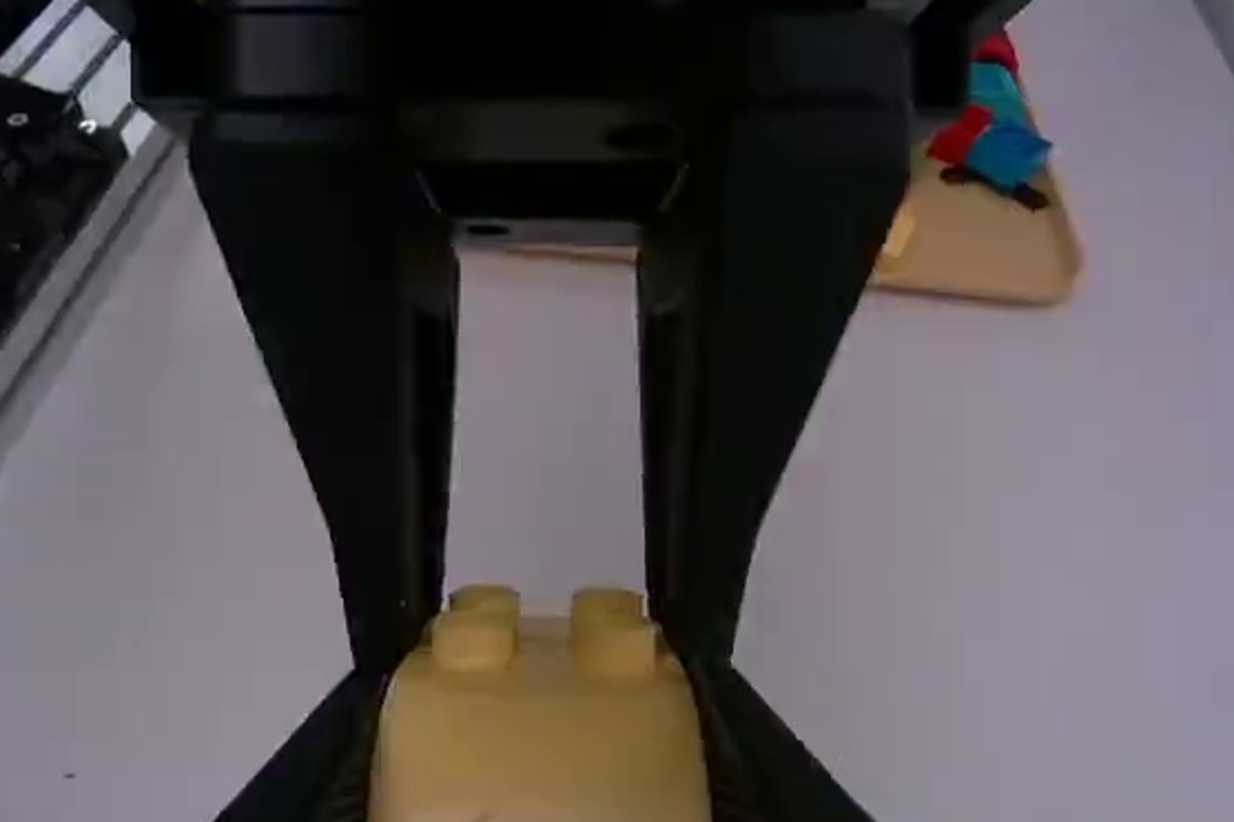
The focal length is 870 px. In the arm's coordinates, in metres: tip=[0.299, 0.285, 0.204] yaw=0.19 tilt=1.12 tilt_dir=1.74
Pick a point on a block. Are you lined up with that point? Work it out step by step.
Block: at (539, 796)
Where the gripper would land if lowered straight down: (547, 714)
Error right in the image ~ -0.001 m
Error up in the image ~ -0.011 m
Image right, in the arm's axes = (cos(yaw), sin(yaw)) = (cos(0.19), sin(0.19)) = (0.982, 0.189)
Image up, in the arm's axes = (-sin(yaw), cos(yaw)) = (-0.189, 0.982)
Move = error right * image right + error up * image up = -0.001 * (0.982, 0.189) + (-0.011) * (-0.189, 0.982) = (0.001, -0.011) m
Goal = tip + move = (0.299, 0.285) + (0.001, -0.011) = (0.300, 0.274) m
Distance to move = sqrt(0.001**2 + (-0.011)**2) = 0.011 m
Lined up (within 0.02 m)? 0.011 < 0.02, so yes
